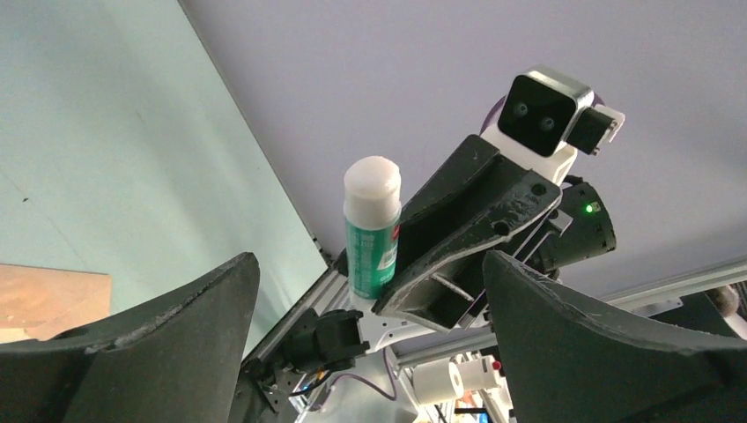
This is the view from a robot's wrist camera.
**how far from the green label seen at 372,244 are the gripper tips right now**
Close to 2.0 cm.

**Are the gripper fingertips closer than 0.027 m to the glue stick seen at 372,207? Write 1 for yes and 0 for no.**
0

